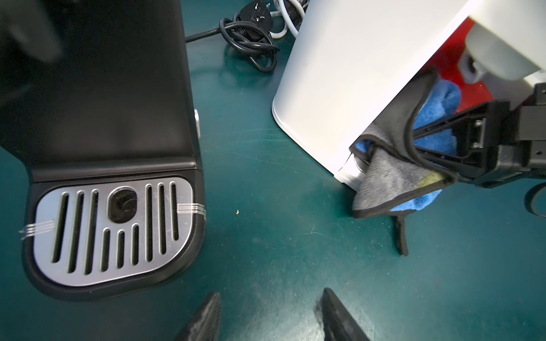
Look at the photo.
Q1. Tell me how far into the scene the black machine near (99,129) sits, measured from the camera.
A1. about 127 mm

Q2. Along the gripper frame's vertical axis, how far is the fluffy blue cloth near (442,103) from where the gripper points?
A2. 59 mm up

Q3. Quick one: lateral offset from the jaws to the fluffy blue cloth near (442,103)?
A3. 192 mm right

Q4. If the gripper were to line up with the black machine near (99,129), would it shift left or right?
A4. left

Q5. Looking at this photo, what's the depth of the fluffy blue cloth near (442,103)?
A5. about 212 mm

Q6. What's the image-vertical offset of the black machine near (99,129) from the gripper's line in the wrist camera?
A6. 56 mm up

